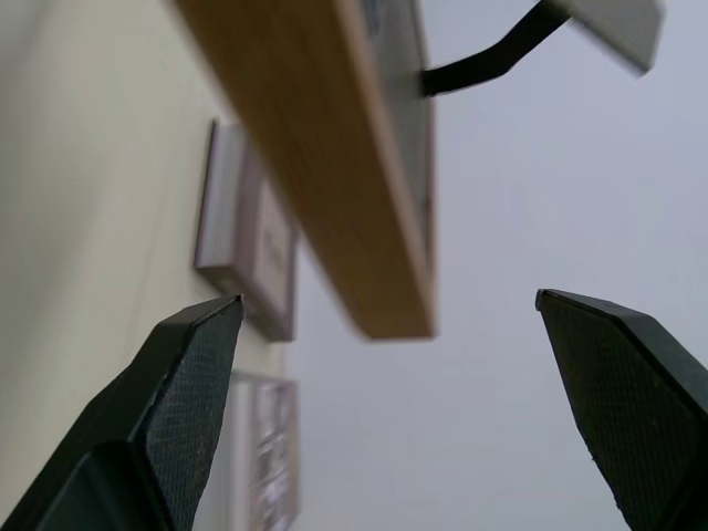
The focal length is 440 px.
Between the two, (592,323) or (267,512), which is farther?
(267,512)

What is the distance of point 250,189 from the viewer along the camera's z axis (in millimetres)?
400

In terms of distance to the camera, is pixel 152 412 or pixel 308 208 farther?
pixel 308 208

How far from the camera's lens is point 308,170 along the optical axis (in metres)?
0.094

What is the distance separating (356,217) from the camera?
10.4 cm

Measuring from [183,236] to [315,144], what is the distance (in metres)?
0.285

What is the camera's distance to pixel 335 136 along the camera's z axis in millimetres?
87

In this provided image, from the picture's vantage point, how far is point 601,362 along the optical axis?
7.7cm

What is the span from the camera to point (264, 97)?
81 mm

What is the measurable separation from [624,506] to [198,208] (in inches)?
14.15

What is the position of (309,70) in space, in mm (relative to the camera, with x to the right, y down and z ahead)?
(-7, -34, 76)

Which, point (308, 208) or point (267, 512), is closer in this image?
point (308, 208)

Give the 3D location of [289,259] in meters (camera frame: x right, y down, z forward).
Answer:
(-0.074, -0.008, 0.553)

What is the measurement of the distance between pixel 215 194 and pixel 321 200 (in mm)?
304

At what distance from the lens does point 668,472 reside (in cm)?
6.3

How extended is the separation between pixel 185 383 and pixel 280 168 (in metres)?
0.048

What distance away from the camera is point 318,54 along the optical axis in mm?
74

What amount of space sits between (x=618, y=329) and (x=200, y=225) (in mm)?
345

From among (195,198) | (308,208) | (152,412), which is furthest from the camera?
(195,198)

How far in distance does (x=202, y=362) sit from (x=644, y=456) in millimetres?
73

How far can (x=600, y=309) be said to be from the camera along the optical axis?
81 millimetres

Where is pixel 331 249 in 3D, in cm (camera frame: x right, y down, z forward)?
(-0.4, -0.4, 11.2)

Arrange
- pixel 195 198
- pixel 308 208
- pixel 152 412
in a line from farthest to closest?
pixel 195 198, pixel 308 208, pixel 152 412
